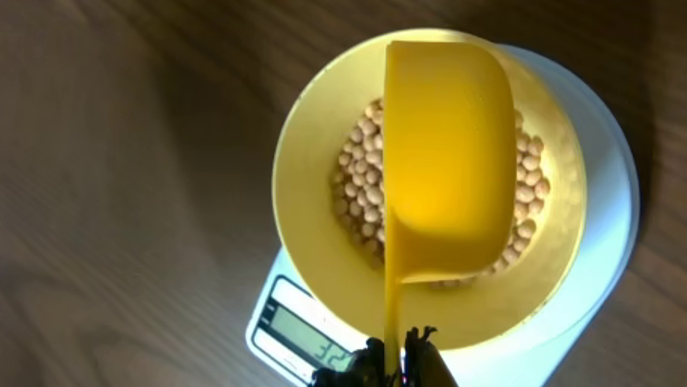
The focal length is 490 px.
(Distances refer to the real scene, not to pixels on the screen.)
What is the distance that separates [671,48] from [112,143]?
33.3 cm

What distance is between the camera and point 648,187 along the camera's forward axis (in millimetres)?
218

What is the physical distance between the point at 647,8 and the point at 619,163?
79 millimetres

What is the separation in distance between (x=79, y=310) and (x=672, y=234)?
1.283ft

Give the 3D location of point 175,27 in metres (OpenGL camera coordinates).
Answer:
(-0.103, 0.102, -0.314)

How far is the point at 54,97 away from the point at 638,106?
369mm

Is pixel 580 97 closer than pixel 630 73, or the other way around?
pixel 580 97

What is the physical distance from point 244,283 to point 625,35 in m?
0.251

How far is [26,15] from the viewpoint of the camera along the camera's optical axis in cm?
36.3

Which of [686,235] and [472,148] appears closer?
[472,148]

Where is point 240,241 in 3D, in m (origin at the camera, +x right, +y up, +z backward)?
(-0.064, -0.030, -0.312)

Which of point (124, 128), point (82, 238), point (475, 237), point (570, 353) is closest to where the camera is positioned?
point (475, 237)

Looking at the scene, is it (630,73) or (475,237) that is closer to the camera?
(475,237)

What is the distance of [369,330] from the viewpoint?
193 millimetres

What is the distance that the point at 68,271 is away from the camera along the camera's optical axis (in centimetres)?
37.6

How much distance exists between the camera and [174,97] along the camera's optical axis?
32.0 cm

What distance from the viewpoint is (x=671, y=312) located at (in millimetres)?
219

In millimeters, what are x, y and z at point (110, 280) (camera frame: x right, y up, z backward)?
(-165, -63, -360)

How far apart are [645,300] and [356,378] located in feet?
0.658

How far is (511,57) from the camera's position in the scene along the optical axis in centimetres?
15.7

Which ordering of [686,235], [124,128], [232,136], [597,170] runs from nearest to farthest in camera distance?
[597,170] < [686,235] < [232,136] < [124,128]

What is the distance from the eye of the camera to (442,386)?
72mm

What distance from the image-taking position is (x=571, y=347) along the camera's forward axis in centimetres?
23.8
